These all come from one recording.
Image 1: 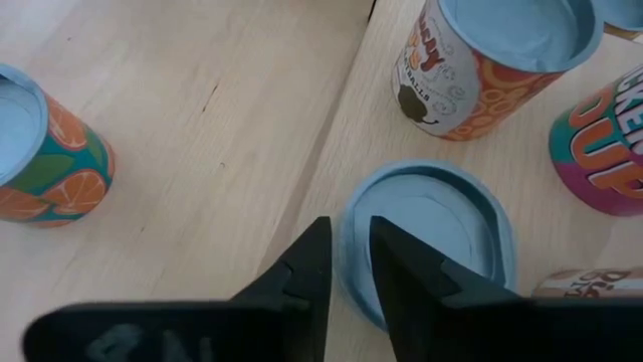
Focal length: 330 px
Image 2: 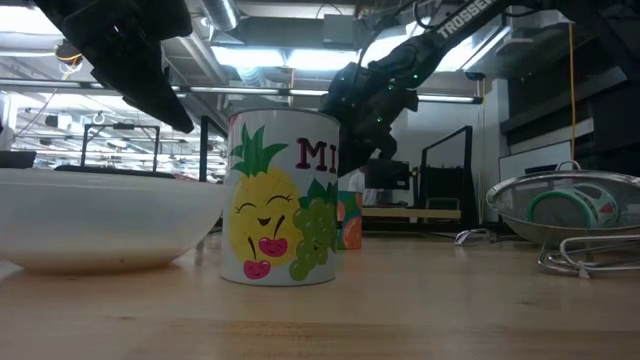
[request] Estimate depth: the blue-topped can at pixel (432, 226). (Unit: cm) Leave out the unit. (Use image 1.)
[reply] 12.2
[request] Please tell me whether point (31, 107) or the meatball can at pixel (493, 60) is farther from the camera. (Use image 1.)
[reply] point (31, 107)
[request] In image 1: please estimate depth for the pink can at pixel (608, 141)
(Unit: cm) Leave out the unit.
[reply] 13.7
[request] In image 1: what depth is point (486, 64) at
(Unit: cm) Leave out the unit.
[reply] 11.5
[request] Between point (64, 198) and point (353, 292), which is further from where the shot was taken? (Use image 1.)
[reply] point (64, 198)
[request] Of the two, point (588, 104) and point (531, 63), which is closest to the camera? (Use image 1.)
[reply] point (531, 63)
